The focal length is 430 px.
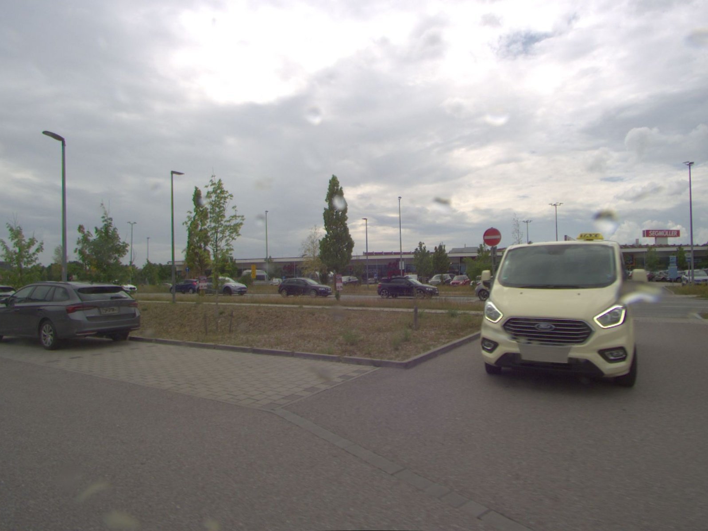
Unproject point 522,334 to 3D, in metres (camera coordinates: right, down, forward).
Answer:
(2.22, 0.87, 5.60)

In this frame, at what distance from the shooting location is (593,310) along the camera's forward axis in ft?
17.0

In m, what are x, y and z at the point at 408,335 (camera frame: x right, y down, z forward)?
(1.25, 1.54, 9.84)

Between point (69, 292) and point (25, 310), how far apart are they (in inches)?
66.7

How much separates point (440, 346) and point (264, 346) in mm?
3923

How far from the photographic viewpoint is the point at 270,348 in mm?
9701

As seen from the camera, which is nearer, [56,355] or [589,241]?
[589,241]

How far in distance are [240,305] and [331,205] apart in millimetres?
7144

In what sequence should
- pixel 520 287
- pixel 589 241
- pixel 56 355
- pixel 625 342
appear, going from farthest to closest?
pixel 56 355
pixel 589 241
pixel 520 287
pixel 625 342

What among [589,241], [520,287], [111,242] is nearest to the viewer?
[520,287]

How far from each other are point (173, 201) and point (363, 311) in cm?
1376

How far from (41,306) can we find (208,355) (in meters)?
4.45

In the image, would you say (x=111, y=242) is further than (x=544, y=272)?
Yes

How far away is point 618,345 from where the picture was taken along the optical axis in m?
5.05

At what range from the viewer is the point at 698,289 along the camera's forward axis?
98.4 ft

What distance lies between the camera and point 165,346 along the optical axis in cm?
990

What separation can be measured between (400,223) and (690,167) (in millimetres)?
28015

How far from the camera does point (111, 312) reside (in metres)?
10.1

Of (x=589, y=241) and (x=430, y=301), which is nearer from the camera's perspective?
(x=589, y=241)

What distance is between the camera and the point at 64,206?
1424 centimetres

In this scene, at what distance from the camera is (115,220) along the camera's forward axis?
20.3 meters

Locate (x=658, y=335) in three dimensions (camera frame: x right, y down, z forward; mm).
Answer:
(7301, 1615, 10141)

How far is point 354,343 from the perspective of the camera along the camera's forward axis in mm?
9535
